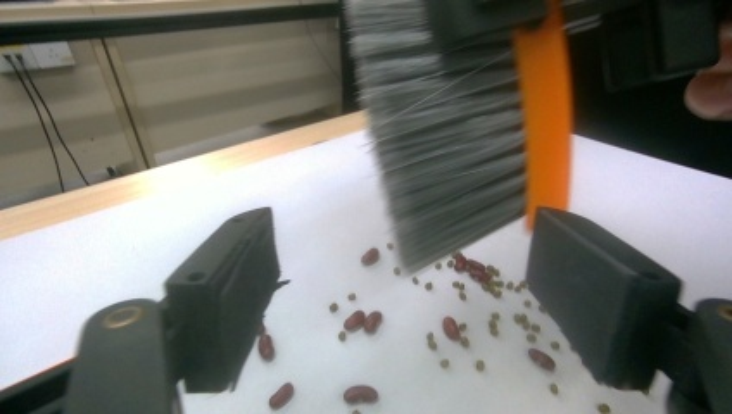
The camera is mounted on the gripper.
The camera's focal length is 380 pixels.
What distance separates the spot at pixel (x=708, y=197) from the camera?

approx. 36.2 cm

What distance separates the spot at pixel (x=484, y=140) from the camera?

approx. 13.3 cm

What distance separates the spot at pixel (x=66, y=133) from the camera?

approx. 115.1 cm

